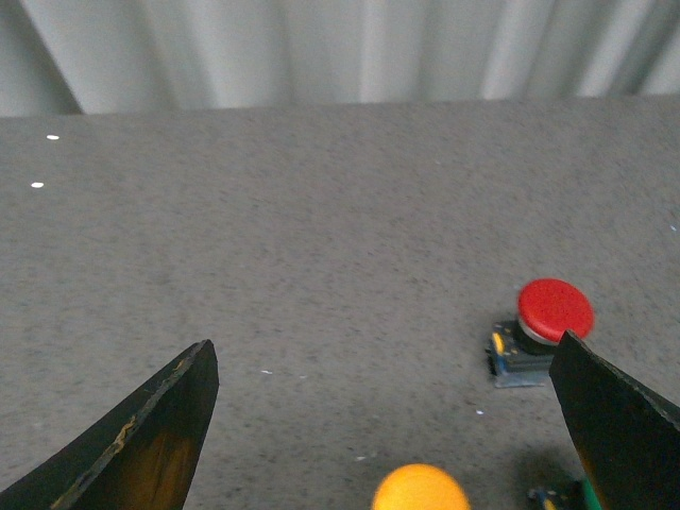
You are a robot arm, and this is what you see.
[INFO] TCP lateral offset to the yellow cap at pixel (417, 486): 2.2 centimetres to the right
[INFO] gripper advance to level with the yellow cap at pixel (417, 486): 2.2 centimetres
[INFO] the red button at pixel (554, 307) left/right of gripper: right
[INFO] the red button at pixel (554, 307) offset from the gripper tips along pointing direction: 10.0 centimetres
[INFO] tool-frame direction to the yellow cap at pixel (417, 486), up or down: down
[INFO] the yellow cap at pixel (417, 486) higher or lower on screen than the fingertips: lower
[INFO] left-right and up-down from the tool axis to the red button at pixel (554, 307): 10.3 centimetres to the right; 6.1 centimetres down
